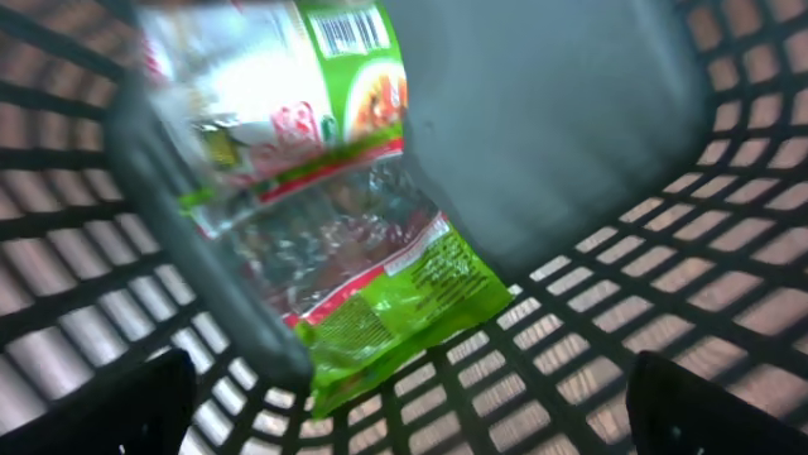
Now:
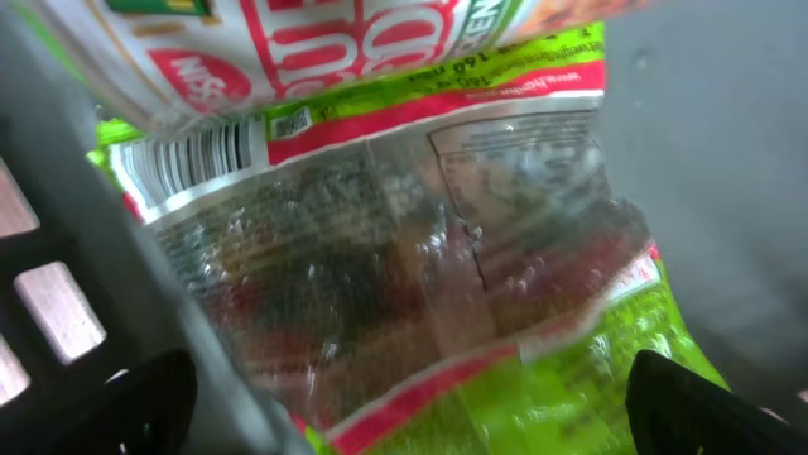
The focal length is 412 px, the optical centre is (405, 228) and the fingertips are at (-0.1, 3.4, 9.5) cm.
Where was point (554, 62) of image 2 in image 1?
[375, 143]
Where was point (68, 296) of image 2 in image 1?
[176, 280]
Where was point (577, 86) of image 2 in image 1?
[390, 151]
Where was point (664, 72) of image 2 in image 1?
[440, 132]
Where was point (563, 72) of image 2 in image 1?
[383, 146]
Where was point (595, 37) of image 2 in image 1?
[392, 129]
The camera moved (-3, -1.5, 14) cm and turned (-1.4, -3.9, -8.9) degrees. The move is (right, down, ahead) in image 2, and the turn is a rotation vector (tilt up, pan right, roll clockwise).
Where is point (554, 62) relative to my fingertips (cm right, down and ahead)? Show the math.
Match in image 1: (375, 143)
Lens distortion: small
With the camera's turn undone = (375, 143) rotated by (1.4, 3.9, 8.9) degrees = (417, 131)
Shift in x = 417 - 554 = -137 px
Pixels from centre = 417 - 405 = 12 px
Depth = (focal length * move right - pixels from centre * move ahead) / shift = (412 * (-3) - 12 * 14) / (-137) = (-1236 - 168) / (-137) = -1404 / (-137) = 10.2 cm
Right of the camera = (x - centre x) * depth / focal length = (554 - 405) * 10.2 / 412 = 3.7 cm
Down from the camera = (y - centre y) * depth / focal length = (62 - 228) * 10.2 / 412 = -4.1 cm
From the fingertips = (right, down, depth) - fingertips = (3.7, -4.1, 10.2) - (-0.1, 3.4, 9.5) = (3.8, -7.5, 0.7) cm
Between the fingers? no
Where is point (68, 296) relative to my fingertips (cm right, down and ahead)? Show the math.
Match in image 1: (176, 280)
Lens distortion: small
With the camera's turn undone = (176, 280) rotated by (1.4, 3.9, 8.9) degrees = (207, 236)
Shift in x = 207 - 68 = 139 px
Pixels from centre = 207 - 405 = -198 px
Depth = (focal length * move right - pixels from centre * move ahead) / shift = (412 * (-3) - (-198) * 14) / 139 = (-1236 - (-2772)) / 139 = 1536 / 139 = 11.1 cm
Right of the camera = (x - centre x) * depth / focal length = (68 - 405) * 11.1 / 412 = -9.1 cm
Down from the camera = (y - centre y) * depth / focal length = (296 - 228) * 11.1 / 412 = 1.8 cm
From the fingertips = (right, down, depth) - fingertips = (-9.1, 1.8, 11.1) - (-0.1, 3.4, 9.5) = (-9.0, -1.6, 1.6) cm
Between the fingers? no
